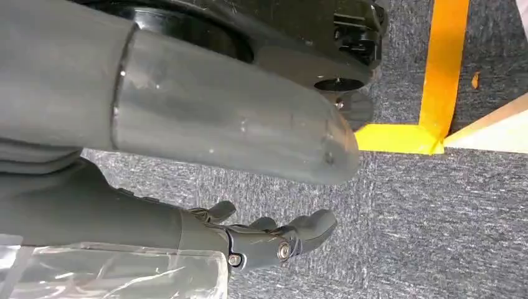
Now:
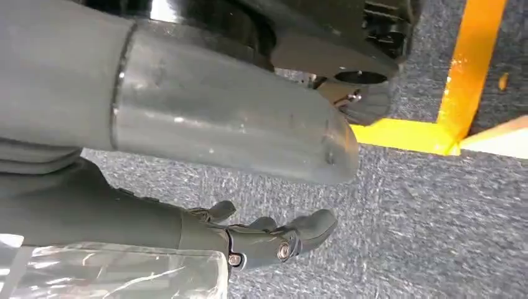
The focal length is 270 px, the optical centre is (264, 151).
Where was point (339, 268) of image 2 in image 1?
[340, 276]
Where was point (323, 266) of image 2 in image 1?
[324, 275]
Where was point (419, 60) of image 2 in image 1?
[396, 65]
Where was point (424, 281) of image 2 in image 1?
[425, 280]
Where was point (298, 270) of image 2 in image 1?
[299, 282]
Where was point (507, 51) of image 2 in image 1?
[475, 52]
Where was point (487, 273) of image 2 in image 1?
[484, 267]
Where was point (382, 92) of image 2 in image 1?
[364, 99]
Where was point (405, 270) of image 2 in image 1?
[405, 271]
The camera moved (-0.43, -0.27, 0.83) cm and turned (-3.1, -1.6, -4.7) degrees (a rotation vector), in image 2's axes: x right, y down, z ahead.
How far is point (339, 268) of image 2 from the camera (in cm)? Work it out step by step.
Same point in image 1: (340, 276)
Lens distortion: small
Without the rotation = (340, 276) rotated by (3.1, 1.6, 4.7) degrees = (337, 266)
Shift in x = 337 − 339 = -2 px, too small to triangulate
Estimated depth ≈ 63.3 cm
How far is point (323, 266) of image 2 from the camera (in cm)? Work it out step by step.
Same point in image 1: (324, 275)
Lens distortion: small
Without the rotation = (324, 275) rotated by (3.1, 1.6, 4.7) degrees = (321, 263)
Shift in y = 263 − 266 = -3 px, too small to triangulate
Estimated depth ≈ 65.0 cm
